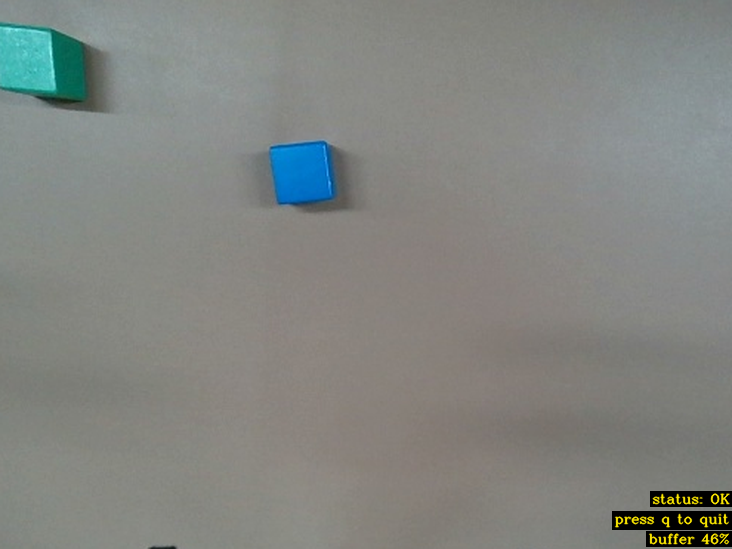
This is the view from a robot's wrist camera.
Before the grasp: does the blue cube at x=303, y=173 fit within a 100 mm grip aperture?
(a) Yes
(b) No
(a)
